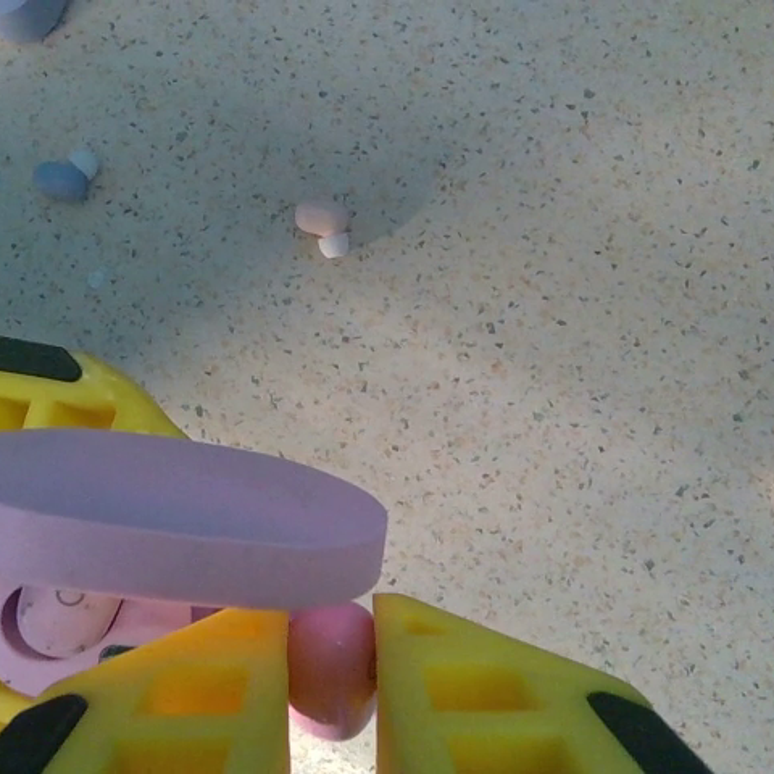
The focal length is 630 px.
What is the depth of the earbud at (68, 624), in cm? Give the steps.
Actual size ≈ 1.3 cm
Opposite edges: (18, 617), (106, 630)
Size in the image = √((106 − 18)² + (630 − 617)²) = 89 px
Depth = focal length × actual size ÷ size in the image = 630 × 1.3 ÷ 89 = 9.2 cm
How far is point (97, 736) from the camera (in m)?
0.057
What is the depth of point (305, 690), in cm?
9.2
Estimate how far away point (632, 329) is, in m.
0.252
